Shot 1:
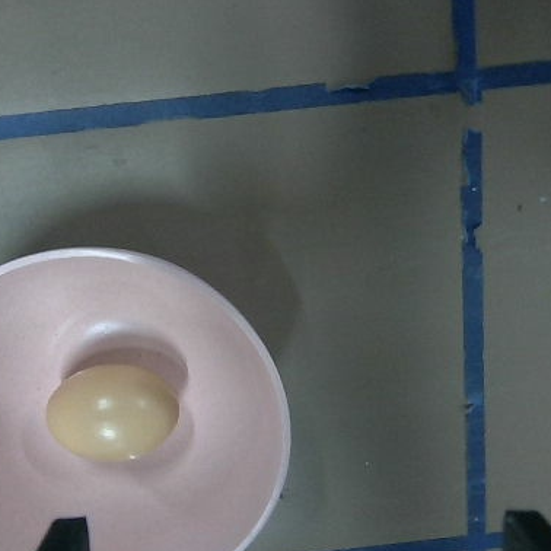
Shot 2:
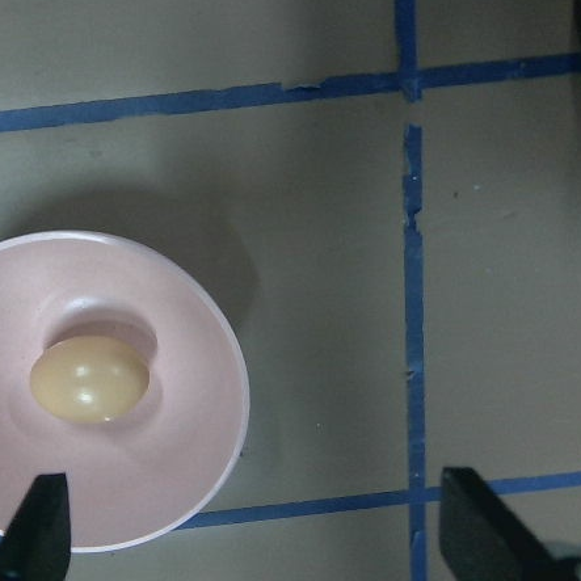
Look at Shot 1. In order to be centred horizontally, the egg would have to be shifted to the right.
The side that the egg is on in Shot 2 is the left.
